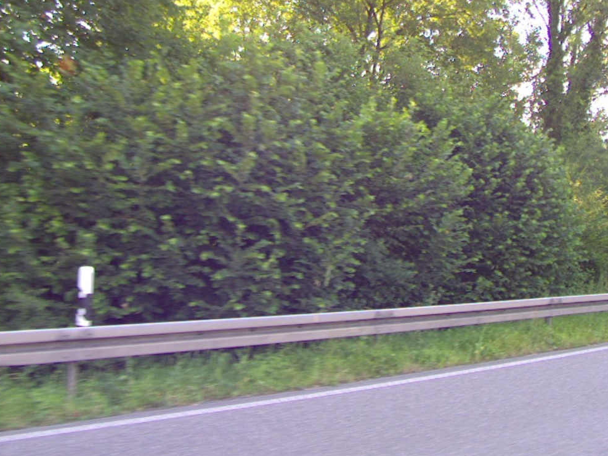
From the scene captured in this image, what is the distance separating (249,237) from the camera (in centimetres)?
815

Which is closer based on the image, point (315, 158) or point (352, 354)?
point (352, 354)

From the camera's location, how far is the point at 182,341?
6.20 m

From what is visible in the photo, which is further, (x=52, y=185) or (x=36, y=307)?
(x=52, y=185)

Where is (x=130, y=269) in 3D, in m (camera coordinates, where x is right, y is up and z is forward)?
(-2.05, -0.47, 7.01)

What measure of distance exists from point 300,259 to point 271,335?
1749 mm

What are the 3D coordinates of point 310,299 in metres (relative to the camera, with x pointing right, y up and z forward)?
(0.07, -0.90, 7.98)

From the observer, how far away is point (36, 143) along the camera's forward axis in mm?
7620

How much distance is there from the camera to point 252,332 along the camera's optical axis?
264 inches

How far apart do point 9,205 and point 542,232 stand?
10.7 metres

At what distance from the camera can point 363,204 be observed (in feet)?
32.6

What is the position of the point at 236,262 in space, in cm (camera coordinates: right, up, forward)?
(-86, -41, 762)

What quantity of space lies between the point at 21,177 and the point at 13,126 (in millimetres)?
619

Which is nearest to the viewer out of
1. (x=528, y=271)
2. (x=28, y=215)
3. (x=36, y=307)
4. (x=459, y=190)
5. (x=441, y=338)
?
(x=36, y=307)

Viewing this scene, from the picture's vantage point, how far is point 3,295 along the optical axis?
6.92 m

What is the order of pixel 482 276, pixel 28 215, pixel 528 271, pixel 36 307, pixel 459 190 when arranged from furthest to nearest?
pixel 528 271 → pixel 482 276 → pixel 459 190 → pixel 28 215 → pixel 36 307

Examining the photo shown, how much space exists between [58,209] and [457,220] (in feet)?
23.6

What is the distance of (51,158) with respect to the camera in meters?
8.41

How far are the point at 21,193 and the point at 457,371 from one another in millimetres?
5839

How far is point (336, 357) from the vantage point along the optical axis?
7.25m

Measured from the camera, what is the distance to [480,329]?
30.3 feet

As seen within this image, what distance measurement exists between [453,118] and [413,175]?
1824 mm

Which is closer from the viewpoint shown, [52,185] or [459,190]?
[52,185]
